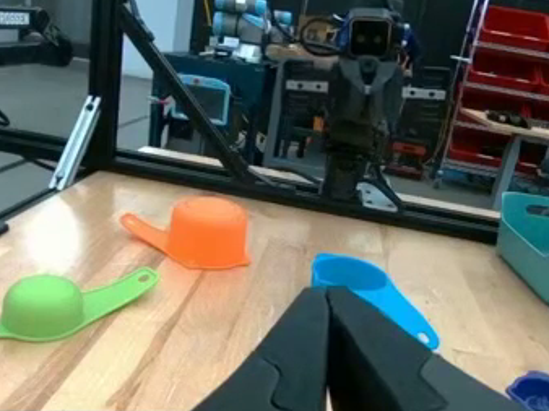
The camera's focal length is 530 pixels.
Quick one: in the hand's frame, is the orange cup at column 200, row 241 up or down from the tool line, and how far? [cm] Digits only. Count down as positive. 14.8
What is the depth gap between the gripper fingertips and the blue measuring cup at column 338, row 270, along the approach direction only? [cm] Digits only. 33.1
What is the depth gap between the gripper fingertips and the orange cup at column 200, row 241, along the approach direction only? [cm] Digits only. 37.9
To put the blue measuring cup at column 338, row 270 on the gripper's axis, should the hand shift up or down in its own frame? down
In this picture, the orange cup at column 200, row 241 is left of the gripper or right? left
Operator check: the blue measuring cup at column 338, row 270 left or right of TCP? right
